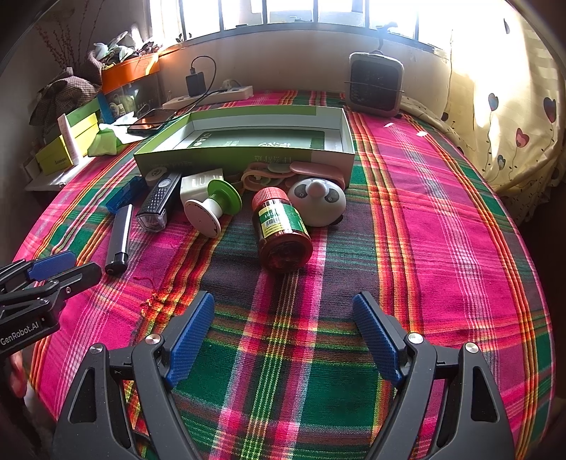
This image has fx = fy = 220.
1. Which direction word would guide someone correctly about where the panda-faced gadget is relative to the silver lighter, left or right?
right
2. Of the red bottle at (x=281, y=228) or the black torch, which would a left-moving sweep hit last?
the black torch
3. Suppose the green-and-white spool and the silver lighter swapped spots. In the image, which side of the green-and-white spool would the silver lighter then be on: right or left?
right
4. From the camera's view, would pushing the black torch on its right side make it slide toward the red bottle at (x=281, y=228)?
no
